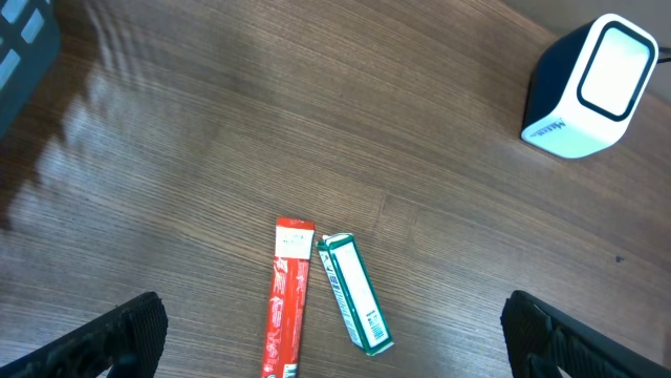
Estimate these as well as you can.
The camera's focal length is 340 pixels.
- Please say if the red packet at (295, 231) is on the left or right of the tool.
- Left
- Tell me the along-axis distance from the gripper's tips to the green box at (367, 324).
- 12.3 cm
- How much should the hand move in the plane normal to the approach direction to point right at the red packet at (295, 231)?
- Left: 3.4 cm and down: 8.7 cm
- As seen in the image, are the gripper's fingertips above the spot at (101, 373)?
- Yes
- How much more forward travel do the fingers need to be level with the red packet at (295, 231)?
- 17.3 cm
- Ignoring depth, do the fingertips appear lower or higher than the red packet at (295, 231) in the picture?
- Lower
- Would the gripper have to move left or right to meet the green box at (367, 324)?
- Right
